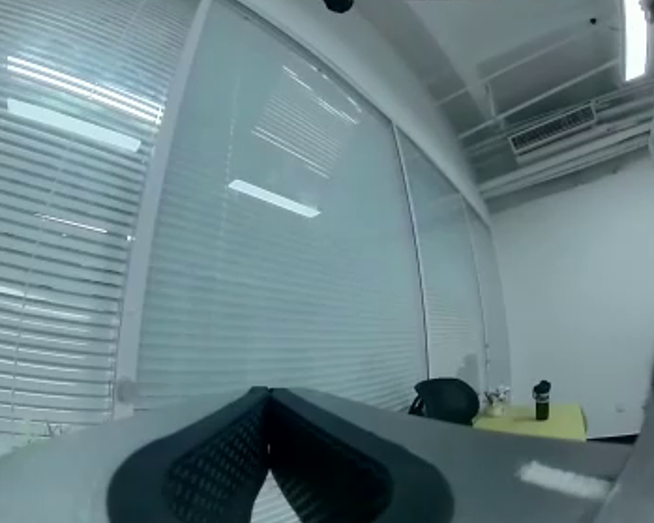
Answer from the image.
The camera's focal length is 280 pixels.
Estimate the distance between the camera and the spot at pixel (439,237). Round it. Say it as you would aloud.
five feet
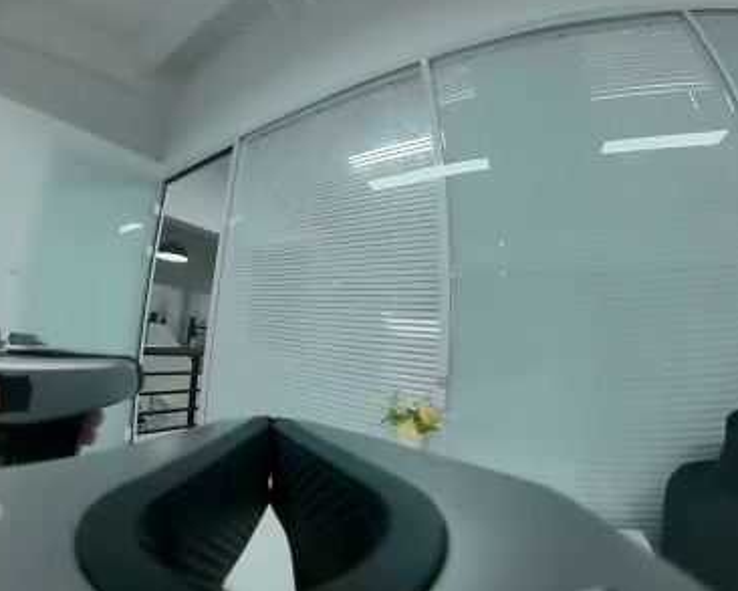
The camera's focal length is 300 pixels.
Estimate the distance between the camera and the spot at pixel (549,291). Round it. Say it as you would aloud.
three feet
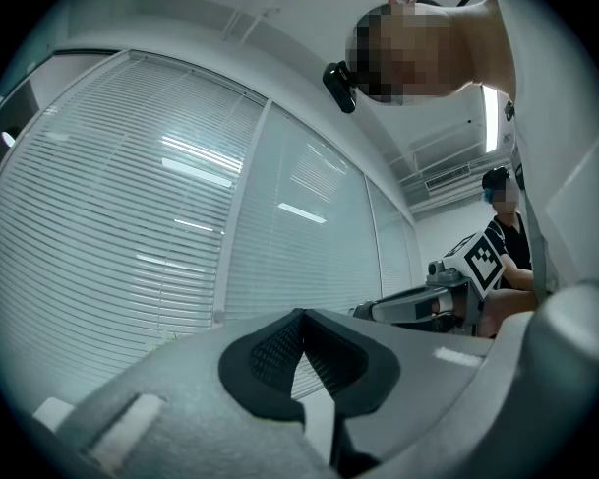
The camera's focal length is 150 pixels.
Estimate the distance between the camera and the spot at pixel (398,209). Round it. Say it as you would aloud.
seven feet
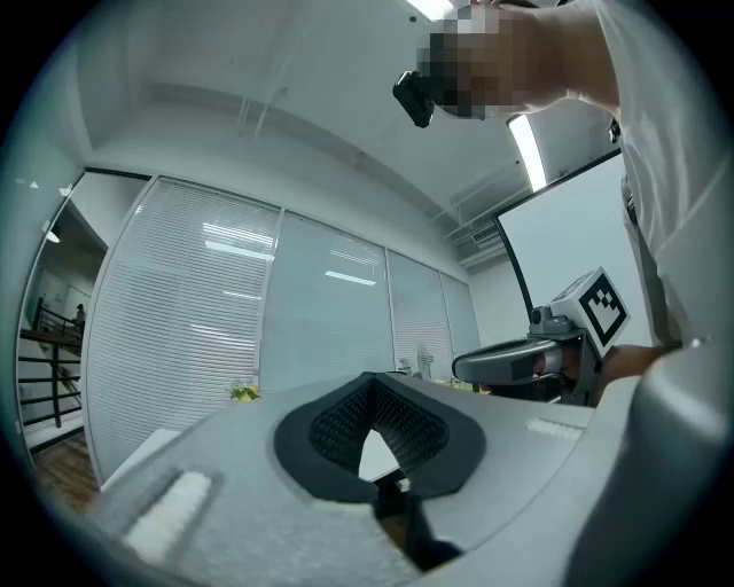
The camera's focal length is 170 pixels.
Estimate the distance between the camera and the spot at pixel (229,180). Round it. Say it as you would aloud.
three feet
